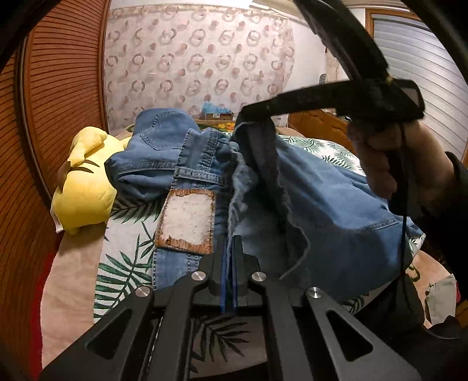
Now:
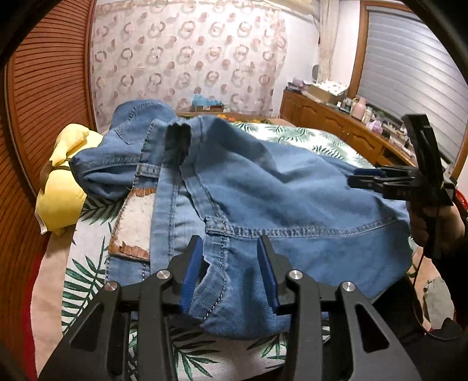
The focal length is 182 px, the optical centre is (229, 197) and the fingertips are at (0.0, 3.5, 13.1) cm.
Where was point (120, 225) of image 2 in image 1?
[164, 221]
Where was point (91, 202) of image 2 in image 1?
[121, 202]
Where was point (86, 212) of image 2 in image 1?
[117, 211]
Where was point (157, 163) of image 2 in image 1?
[193, 166]
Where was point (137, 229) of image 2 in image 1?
[180, 225]
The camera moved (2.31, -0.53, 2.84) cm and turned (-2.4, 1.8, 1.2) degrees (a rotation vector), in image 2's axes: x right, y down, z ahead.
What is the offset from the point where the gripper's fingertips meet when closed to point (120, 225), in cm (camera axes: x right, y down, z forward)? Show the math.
Same point in image 1: (164, 221)
Lens distortion: too large to triangulate
Depth by eye ≈ 12.1 cm
Right of the camera ≈ -8.4 cm
Down from the camera ≈ 2.2 cm
Offset = (right, down, depth) - fingertips = (-8.4, 2.2, 12.1) - (0.0, 3.5, 13.1) = (-8.4, -1.3, -1.0) cm
Between the fingers? no
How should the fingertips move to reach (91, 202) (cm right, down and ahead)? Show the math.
Same point in image 1: (121, 202)
Lens distortion: too large to triangulate
Depth by eye ≈ 18.2 cm
Right of the camera ≈ -17.5 cm
Down from the camera ≈ 0.6 cm
Offset = (right, down, depth) - fingertips = (-17.5, 0.6, 18.2) - (0.0, 3.5, 13.1) = (-17.5, -2.9, 5.1) cm
Between the fingers? no
